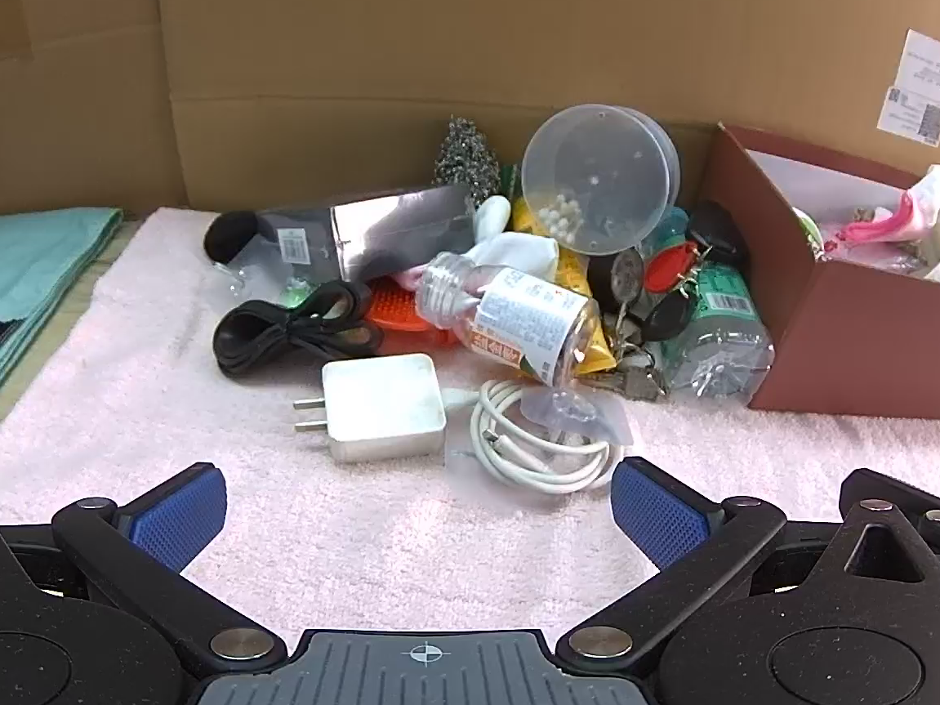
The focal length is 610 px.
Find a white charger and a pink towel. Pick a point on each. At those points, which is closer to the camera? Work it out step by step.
White charger: at (385, 408), depth ≈ 27.6 cm
Pink towel: at (316, 534), depth ≈ 24.5 cm
Depths: 24.5 < 27.6
Closer to the camera: pink towel
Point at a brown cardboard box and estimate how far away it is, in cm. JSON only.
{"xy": [888, 338], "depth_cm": 26.3}
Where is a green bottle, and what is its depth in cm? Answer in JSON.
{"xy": [720, 326], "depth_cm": 28.2}
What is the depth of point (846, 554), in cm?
6.9
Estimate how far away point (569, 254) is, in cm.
35.7
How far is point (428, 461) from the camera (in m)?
0.279
